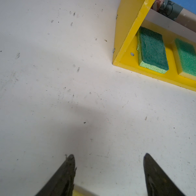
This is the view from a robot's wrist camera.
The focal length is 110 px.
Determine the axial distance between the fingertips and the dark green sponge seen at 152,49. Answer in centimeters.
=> 21.7 centimeters.
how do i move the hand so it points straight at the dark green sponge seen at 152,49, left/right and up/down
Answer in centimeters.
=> 10.4 centimeters right; 6.2 centimeters up.
